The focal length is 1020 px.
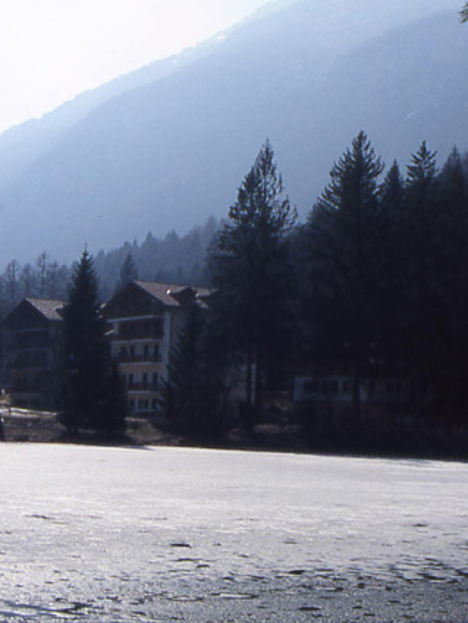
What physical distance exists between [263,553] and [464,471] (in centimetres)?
3185

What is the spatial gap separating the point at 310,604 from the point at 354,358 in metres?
69.1

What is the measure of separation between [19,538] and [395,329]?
215 ft

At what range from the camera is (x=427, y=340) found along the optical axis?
251 feet

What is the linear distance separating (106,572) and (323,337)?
2672 inches

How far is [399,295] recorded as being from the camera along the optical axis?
77.9 m

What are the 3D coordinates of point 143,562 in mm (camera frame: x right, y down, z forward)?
(-1020, 2797, 11298)

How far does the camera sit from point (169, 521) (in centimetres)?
1627

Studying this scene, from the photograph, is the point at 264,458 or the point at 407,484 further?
the point at 264,458

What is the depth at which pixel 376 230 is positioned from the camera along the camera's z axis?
7928 cm

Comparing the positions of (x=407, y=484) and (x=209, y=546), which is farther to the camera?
(x=407, y=484)

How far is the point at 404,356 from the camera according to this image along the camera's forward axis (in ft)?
252

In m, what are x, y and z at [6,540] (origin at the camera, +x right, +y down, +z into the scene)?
(-2.90, 2.92, 13.07)

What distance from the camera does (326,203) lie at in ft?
265

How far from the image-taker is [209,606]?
8675 millimetres

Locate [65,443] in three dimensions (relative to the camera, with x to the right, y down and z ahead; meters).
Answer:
(-12.13, 9.53, 74.06)

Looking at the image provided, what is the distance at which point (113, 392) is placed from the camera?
7820 centimetres

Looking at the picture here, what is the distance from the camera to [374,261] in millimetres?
78615

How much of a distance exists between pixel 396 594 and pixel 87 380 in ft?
231

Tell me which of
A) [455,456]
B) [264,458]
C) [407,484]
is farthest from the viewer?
[455,456]

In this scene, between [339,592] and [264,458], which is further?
[264,458]

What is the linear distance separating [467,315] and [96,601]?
72.6 m

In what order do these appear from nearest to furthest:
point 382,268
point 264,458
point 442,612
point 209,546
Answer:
1. point 442,612
2. point 209,546
3. point 264,458
4. point 382,268
